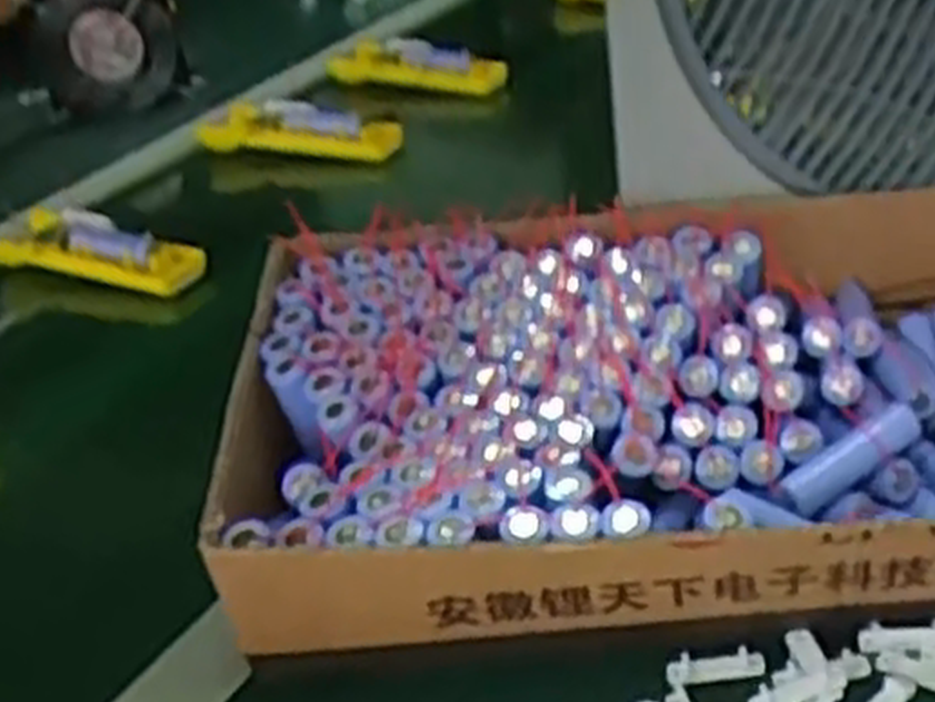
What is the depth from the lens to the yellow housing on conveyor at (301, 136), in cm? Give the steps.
Opposite edges: (201, 124), (404, 140)
Actual size across the line of sight ≈ 16.1 cm
Size in pixels = √((404 − 201)² + (140 − 124)²) = 204 px
Focal length ≈ 1290 px
Depth = focal length × actual size / size in pixels = 1290 × 16.1 / 204 = 101.8 cm
